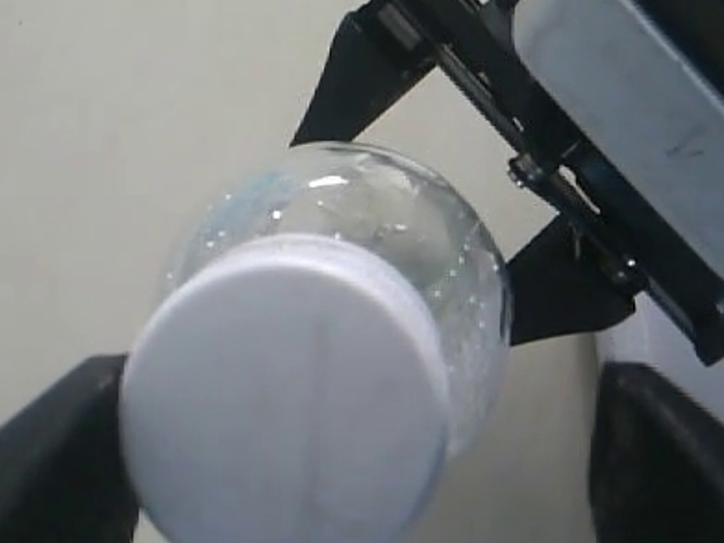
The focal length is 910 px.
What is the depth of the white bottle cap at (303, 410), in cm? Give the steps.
Physical size ≈ 3.6 cm
Edge pixels: (121, 410), (449, 410)
Size in pixels = 449 - 121 = 328 px
Depth = focal length × physical size / size in pixels = 910 × 3.6 / 328 = 10.0 cm
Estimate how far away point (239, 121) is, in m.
0.379
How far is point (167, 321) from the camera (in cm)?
10.2
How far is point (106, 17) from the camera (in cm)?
41.7
